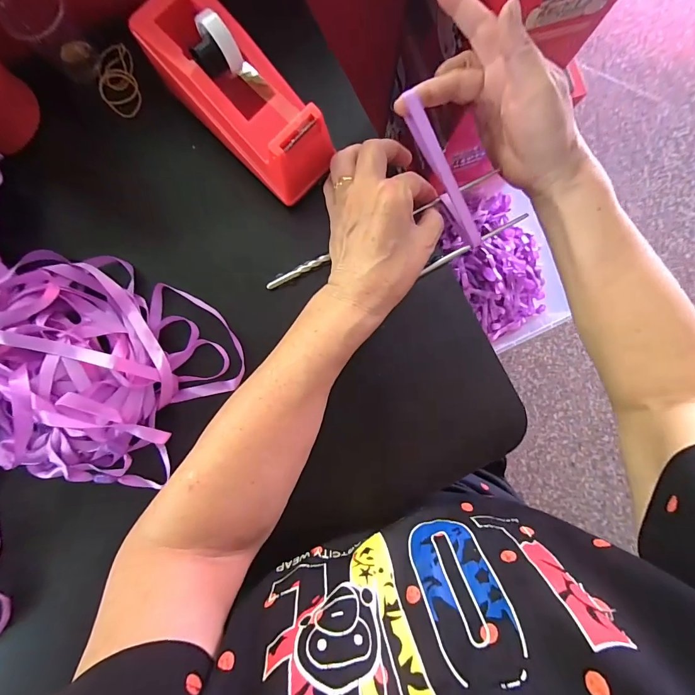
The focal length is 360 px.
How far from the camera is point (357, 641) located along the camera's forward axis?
0.192 meters

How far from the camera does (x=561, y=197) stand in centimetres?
28.9

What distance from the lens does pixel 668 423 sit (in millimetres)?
254

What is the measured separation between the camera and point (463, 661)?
186 mm

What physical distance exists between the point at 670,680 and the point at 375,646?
0.128m

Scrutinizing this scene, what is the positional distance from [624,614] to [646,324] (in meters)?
0.199

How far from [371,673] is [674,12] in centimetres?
191.1

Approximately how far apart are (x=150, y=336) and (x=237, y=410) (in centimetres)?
10.2

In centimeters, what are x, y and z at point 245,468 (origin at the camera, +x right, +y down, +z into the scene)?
(-7.0, 8.3, 24.9)

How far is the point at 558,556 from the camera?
228 millimetres

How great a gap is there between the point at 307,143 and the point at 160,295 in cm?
17.2

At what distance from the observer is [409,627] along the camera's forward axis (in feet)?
0.681

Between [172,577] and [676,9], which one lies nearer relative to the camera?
[172,577]

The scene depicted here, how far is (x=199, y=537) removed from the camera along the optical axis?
0.244m

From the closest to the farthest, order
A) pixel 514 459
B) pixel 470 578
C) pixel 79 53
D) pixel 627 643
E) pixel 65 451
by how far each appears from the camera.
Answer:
pixel 627 643
pixel 470 578
pixel 65 451
pixel 79 53
pixel 514 459

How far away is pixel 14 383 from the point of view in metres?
0.251

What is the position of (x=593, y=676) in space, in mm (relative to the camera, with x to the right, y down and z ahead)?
(108, 144, 160)

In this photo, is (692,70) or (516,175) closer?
(516,175)

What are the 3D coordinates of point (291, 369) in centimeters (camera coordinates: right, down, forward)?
(-3.9, 1.5, 25.5)

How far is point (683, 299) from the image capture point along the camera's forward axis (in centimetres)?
26.8

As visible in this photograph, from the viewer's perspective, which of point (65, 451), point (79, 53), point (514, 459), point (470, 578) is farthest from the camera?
point (514, 459)

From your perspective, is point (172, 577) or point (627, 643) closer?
point (627, 643)

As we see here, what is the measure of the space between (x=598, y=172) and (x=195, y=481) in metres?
0.364
